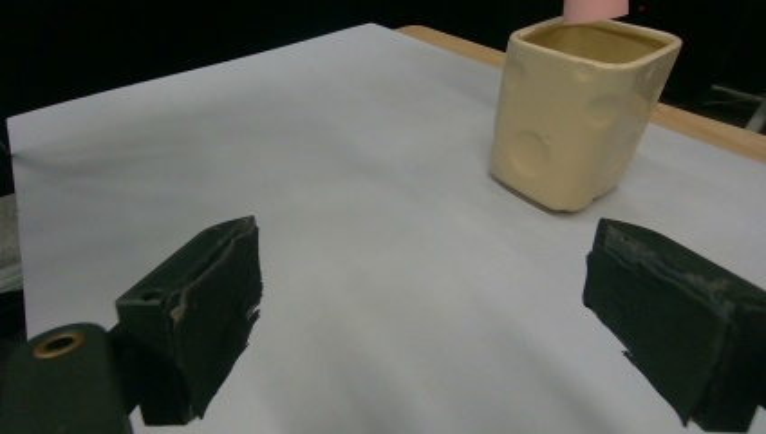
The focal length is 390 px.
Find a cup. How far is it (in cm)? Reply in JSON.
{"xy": [586, 71], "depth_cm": 21.4}
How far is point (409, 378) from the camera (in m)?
0.196
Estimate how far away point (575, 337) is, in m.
0.210
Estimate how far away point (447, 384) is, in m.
0.194
